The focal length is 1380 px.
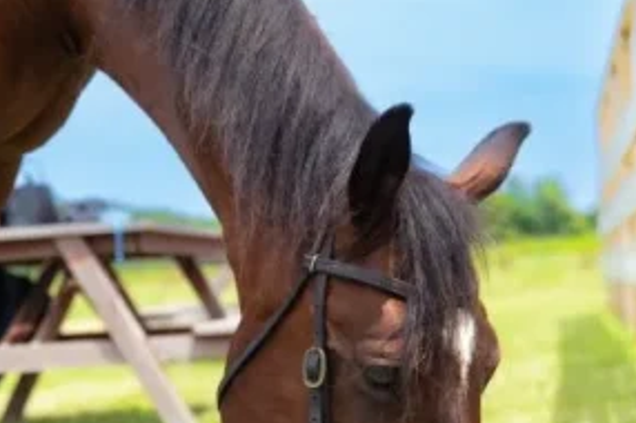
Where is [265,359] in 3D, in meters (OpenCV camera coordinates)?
(-0.09, 0.25, 2.34)

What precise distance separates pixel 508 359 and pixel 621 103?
7.94ft

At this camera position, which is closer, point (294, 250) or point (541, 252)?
point (294, 250)

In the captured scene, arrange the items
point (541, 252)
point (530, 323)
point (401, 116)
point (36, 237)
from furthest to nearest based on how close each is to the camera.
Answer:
point (541, 252) > point (530, 323) > point (36, 237) > point (401, 116)

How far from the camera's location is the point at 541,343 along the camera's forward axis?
1192cm

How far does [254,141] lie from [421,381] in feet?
1.60

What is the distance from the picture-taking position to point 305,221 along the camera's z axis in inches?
89.6

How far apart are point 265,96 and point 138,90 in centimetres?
36

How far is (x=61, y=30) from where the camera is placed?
2732mm

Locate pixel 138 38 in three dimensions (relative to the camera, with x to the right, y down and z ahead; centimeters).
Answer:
(-33, -32, 253)

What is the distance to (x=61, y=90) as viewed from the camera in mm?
2897

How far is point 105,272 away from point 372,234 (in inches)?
201

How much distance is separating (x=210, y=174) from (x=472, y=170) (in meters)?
0.47

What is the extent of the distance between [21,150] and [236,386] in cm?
92

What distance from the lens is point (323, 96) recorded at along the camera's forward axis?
233cm

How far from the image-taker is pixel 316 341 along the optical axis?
2.25 meters

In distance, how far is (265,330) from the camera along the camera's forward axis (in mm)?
2328

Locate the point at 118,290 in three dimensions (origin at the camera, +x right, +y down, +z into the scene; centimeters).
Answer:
(-107, 42, 739)

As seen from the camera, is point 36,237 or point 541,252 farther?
point 541,252

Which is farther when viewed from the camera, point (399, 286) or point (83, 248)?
point (83, 248)

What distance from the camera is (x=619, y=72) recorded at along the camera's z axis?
1159cm

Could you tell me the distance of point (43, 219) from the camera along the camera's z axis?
8.28m

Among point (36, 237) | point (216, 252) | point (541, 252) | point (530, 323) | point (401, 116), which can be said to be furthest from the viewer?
point (541, 252)
